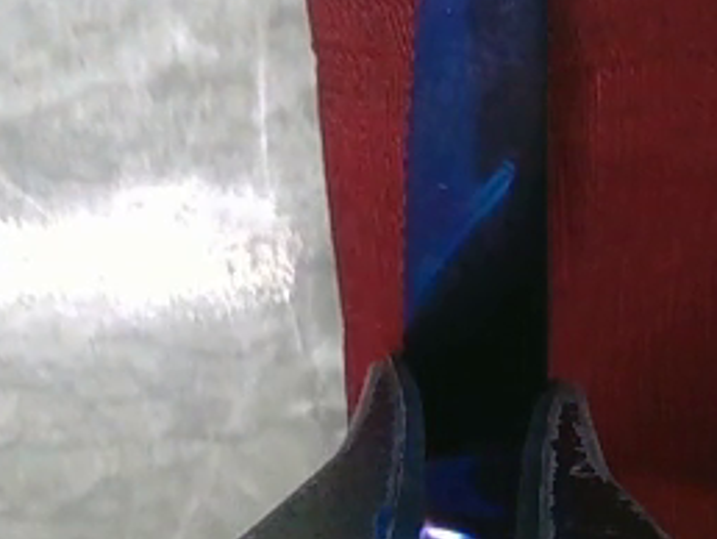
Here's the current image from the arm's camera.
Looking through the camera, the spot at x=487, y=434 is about twelve centimetres away.
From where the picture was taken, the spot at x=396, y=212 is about sixteen centimetres away.
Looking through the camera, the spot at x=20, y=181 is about eighteen centimetres away.
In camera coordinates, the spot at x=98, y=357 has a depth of nineteen centimetres.
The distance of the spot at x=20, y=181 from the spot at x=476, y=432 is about ten centimetres.
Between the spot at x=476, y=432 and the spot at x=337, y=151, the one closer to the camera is the spot at x=476, y=432.
